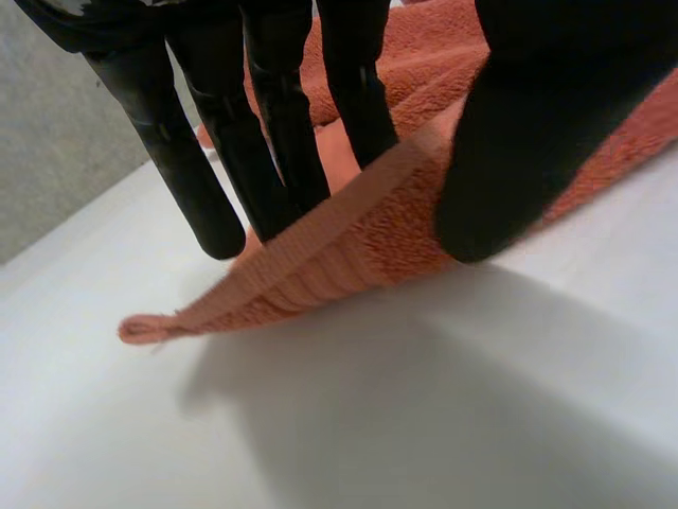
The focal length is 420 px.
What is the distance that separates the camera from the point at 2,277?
436 millimetres

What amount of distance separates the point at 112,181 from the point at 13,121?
114 millimetres

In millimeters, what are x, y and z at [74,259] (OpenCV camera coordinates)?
(-221, 1, 343)

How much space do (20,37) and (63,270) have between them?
0.29m

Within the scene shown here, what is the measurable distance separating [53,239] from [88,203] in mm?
79

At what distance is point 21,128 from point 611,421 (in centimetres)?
58.6

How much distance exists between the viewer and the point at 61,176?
1.620ft

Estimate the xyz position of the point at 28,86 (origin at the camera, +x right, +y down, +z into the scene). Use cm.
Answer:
(-34.3, -18.9, 45.4)

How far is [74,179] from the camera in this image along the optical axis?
0.50 m

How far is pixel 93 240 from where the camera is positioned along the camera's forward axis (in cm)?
35.9

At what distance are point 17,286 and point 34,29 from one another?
28.7 cm

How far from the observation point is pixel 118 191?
47.7 centimetres

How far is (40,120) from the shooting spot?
468mm

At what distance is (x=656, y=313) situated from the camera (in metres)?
0.13

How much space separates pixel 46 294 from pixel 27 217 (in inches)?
9.59

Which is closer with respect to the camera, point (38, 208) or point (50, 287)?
point (50, 287)

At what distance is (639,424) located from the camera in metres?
0.11

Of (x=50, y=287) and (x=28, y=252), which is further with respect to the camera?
(x=28, y=252)

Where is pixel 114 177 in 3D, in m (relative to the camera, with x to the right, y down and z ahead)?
(-0.285, -0.102, 0.523)

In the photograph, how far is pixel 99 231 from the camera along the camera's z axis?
374mm
